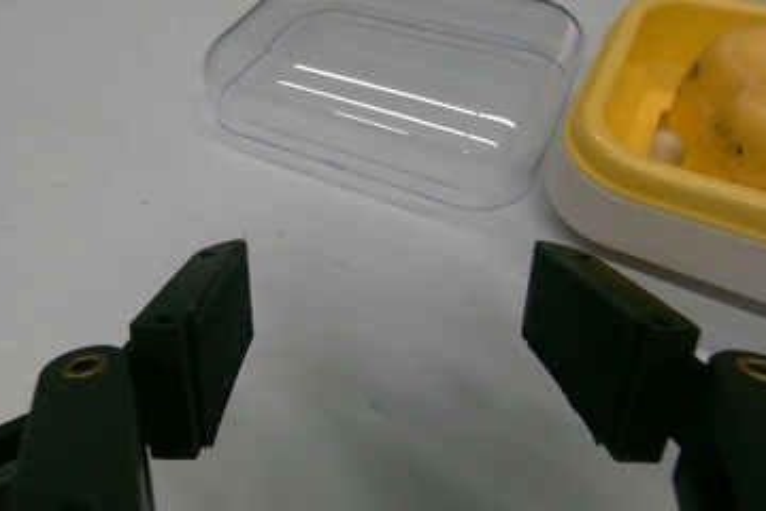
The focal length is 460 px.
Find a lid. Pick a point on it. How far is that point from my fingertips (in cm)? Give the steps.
Where the fingertips would meet: at (384, 282), depth ≈ 11.2 cm
Lid: at (407, 90), depth ≈ 18.8 cm
Forward = object depth - fingertip depth = 18.8 - 11.2 = 7.6 cm
Right of the fingertips ≈ 1.5 cm
Down from the fingertips ≈ -7.4 cm
Distance = √(forward² + right² + down²) = √(7.6² + 1.5² + (-7.4)²) = 10.7 cm
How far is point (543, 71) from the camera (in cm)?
18.9
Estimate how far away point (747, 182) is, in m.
0.113
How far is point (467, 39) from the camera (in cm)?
20.5
